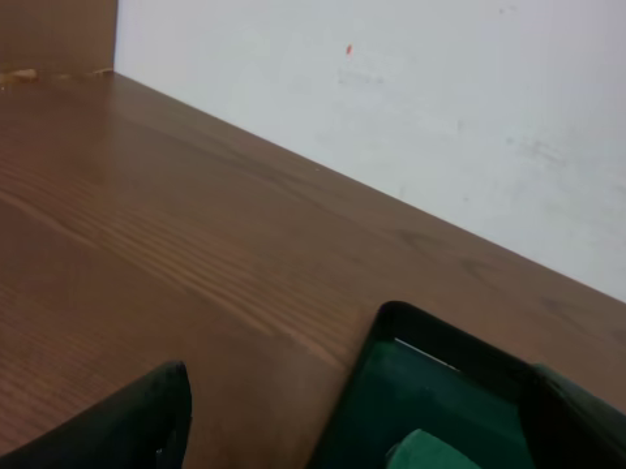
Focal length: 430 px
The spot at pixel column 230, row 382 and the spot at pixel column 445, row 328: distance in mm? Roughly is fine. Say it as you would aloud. one hundred seventy-one millimetres
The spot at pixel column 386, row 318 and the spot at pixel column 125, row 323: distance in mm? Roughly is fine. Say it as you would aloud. one hundred ninety-four millimetres
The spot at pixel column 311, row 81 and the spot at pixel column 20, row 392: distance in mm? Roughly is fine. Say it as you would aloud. four hundred ninety-one millimetres
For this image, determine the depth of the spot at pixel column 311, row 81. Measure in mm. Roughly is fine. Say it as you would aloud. six hundred one millimetres
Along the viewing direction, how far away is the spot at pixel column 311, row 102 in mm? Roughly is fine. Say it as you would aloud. six hundred twelve millimetres
